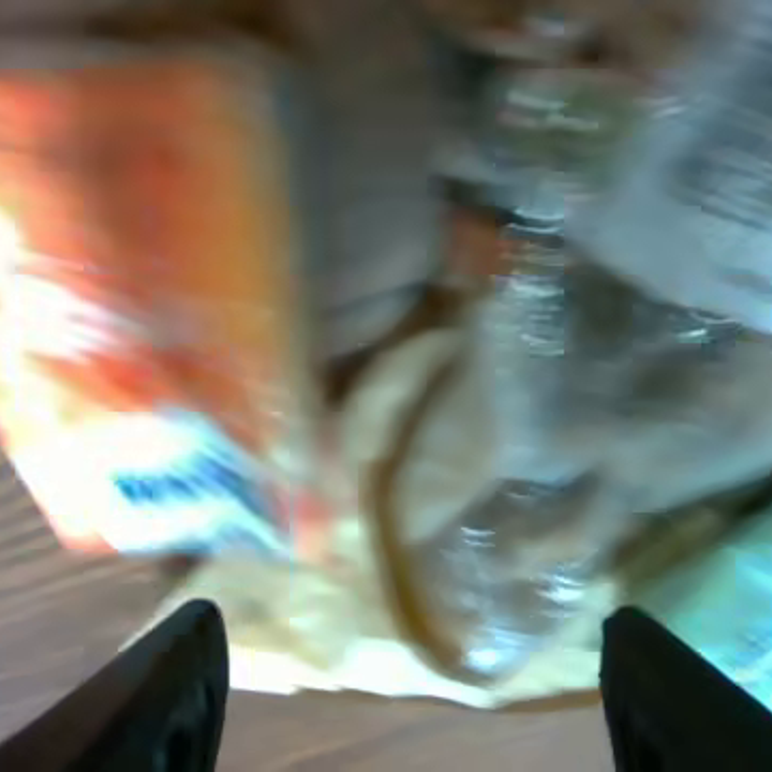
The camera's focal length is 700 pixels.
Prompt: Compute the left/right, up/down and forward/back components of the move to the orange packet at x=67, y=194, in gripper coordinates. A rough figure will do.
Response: Left: 4 centimetres, then up: 6 centimetres, then forward: 1 centimetre

